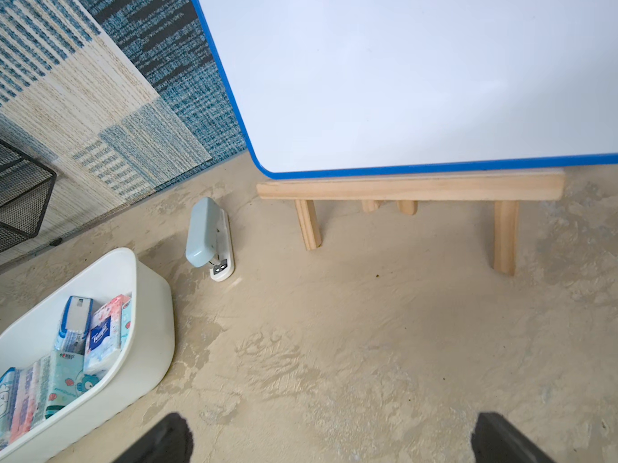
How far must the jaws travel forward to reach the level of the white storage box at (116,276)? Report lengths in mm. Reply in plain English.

Around 263 millimetres forward.

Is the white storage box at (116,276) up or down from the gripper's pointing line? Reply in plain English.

Shift down.

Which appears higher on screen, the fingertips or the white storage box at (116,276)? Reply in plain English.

The white storage box at (116,276) is higher in the picture.

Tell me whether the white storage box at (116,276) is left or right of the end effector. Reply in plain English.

Left, that's it.

